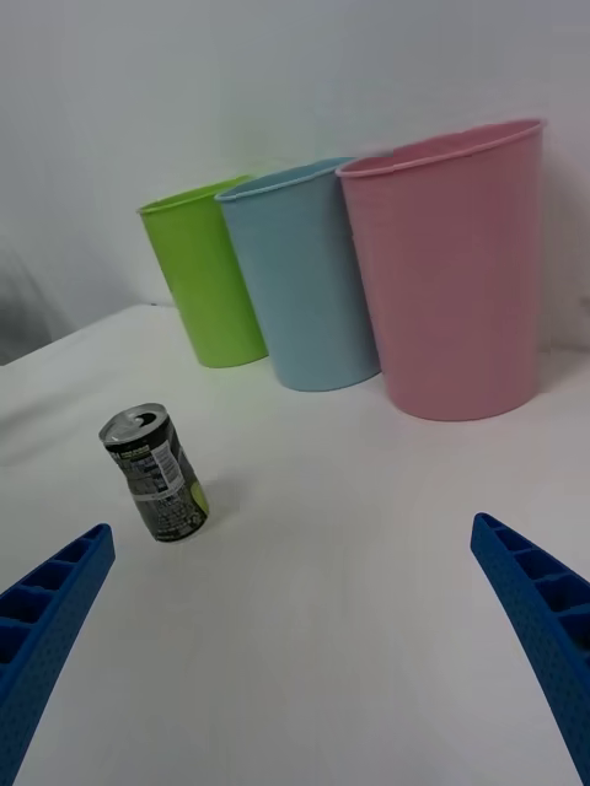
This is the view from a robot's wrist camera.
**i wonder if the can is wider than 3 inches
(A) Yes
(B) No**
B

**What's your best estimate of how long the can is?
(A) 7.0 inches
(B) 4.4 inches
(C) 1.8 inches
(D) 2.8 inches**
B

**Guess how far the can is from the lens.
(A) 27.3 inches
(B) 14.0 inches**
B

